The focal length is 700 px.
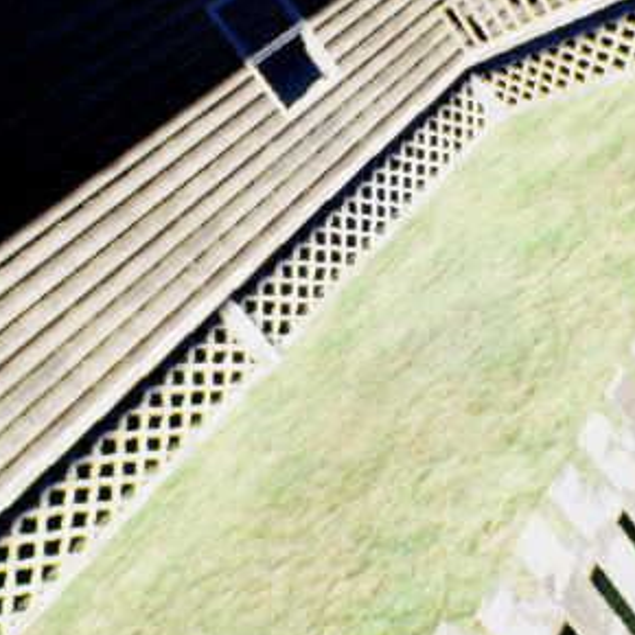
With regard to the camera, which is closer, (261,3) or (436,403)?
(436,403)

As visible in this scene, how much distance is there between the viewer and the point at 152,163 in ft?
24.0

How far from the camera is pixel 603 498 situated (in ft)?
7.36

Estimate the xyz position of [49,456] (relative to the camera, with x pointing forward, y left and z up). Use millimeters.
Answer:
(6849, 2393, -1186)

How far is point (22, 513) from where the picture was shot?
6.96 m

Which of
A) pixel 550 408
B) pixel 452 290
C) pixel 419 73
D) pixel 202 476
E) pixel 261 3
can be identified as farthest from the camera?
pixel 261 3

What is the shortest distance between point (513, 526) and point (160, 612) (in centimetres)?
297

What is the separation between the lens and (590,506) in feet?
7.11

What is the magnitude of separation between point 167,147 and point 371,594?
4.95 meters

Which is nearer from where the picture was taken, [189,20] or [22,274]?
[22,274]

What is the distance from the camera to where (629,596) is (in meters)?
2.25

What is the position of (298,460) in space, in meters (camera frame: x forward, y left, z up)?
(6.06, 0.13, -1.13)

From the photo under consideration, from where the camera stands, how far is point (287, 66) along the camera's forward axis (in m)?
12.3

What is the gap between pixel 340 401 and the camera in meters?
6.37

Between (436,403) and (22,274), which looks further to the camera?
(22,274)

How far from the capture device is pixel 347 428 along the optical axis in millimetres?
5949

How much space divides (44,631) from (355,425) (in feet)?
10.7

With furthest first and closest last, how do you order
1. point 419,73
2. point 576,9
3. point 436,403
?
point 419,73
point 576,9
point 436,403

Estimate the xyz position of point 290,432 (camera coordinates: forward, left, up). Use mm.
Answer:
(6555, 222, -976)

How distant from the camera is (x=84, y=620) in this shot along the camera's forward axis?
6380mm

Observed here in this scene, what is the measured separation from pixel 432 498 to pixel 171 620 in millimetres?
2211

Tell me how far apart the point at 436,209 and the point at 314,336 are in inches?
89.3

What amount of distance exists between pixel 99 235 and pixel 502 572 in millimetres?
5015
